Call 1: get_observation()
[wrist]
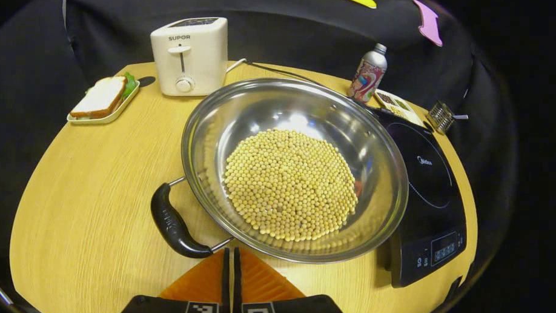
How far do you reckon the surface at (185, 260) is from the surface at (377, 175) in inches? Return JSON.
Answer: {"value_in": 9.9}
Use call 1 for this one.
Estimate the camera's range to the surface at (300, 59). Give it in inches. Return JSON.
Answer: {"value_in": 22.3}
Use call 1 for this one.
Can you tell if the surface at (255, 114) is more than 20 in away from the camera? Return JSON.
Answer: {"value": false}
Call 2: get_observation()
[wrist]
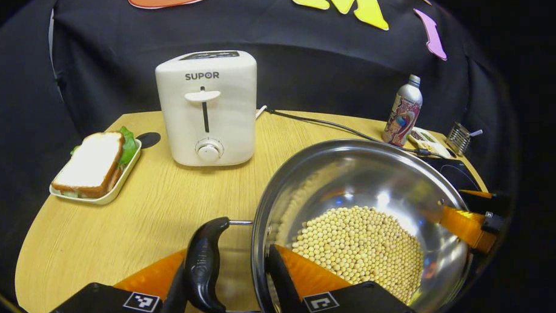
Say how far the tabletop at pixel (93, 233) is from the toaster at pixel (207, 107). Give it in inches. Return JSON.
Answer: {"value_in": 8.2}
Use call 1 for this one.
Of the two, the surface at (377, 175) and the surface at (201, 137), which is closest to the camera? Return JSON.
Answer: {"value": "surface at (201, 137)"}
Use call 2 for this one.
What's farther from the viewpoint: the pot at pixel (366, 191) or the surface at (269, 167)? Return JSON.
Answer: {"value": "surface at (269, 167)"}
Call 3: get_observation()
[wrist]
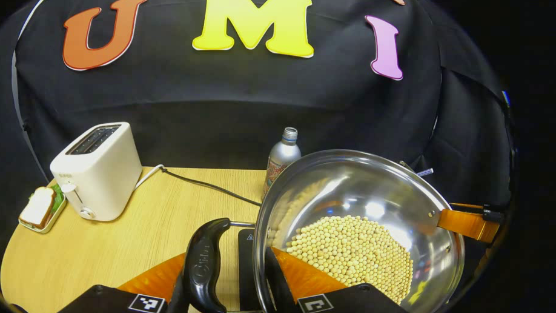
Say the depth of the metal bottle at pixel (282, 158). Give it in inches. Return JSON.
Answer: {"value_in": 13.6}
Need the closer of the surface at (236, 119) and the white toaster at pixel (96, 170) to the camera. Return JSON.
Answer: {"value": "white toaster at pixel (96, 170)"}
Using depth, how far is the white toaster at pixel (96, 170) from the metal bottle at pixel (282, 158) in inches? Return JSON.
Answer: {"value_in": 13.2}
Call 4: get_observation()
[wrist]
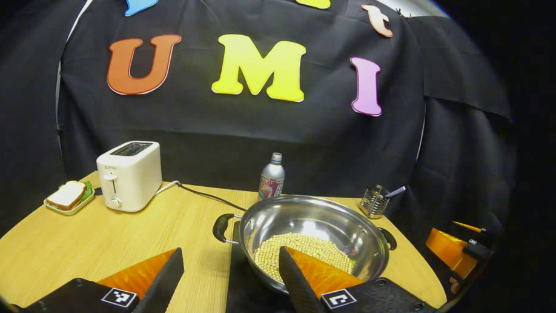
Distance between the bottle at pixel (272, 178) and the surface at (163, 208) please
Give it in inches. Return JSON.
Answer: {"value_in": 11.9}
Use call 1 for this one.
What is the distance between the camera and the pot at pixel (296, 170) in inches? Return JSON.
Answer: {"value_in": 9.6}
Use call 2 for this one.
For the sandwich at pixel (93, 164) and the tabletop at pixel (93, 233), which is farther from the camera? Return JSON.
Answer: {"value": "sandwich"}
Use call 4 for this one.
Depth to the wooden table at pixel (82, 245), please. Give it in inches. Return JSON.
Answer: {"value_in": 7.7}
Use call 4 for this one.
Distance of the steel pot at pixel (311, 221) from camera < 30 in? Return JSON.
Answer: {"value": true}
